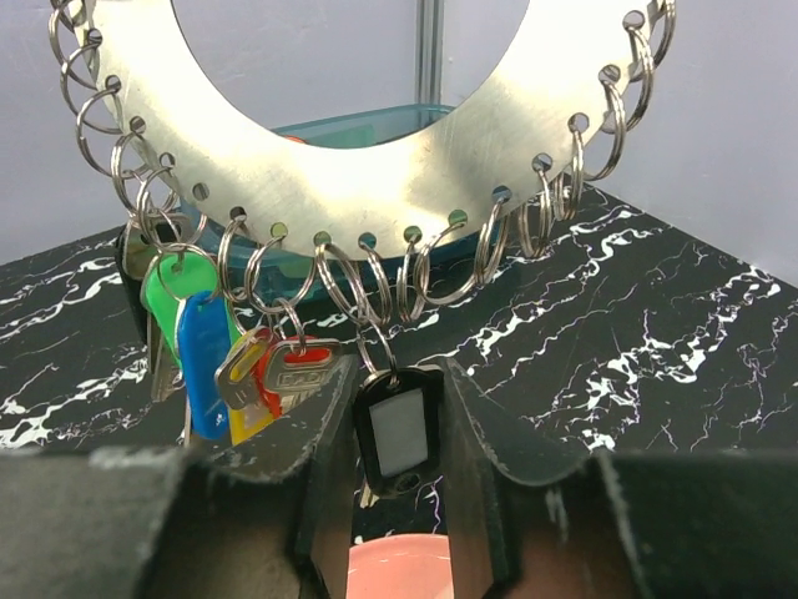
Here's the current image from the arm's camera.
The black tag at (394,414) is at a depth of 12.8 centimeters.
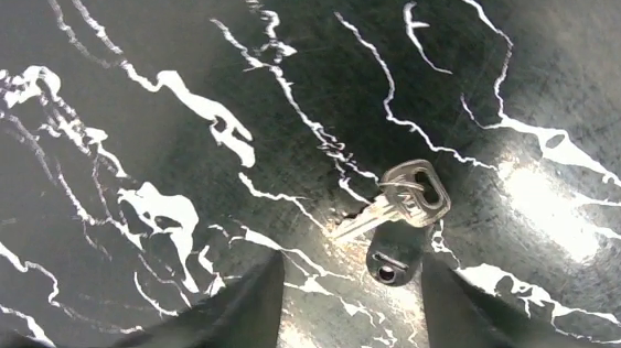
The thin silvery key is at a depth of 17.2 centimeters.
